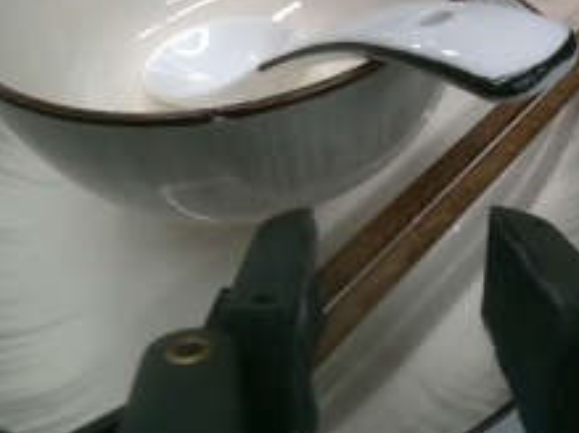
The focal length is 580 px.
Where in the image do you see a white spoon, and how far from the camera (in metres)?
[382, 33], 0.090 metres

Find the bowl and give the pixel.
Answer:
(183, 101)

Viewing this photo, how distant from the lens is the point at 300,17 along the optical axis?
0.553 ft

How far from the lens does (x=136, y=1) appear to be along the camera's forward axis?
0.167 meters

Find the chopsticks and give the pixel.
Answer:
[501,128]

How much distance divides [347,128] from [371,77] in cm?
1.1

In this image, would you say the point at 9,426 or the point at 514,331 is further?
the point at 9,426

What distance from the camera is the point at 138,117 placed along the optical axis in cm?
9.6

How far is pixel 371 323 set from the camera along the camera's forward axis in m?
0.143

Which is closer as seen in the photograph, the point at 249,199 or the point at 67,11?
the point at 249,199

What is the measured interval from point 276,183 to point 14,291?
0.276ft

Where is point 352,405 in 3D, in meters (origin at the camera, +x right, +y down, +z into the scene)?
(0.015, 0.044, 0.132)

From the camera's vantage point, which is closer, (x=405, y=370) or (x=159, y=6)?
(x=405, y=370)

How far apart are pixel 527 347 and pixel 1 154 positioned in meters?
0.157

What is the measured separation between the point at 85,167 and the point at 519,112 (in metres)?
0.104

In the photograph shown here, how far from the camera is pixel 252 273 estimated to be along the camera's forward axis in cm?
8.1

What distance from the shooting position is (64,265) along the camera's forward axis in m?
0.162

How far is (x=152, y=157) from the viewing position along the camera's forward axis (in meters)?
0.102

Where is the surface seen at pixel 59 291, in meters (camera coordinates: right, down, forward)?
(-0.060, 0.020, 0.157)

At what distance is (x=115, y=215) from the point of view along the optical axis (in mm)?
171
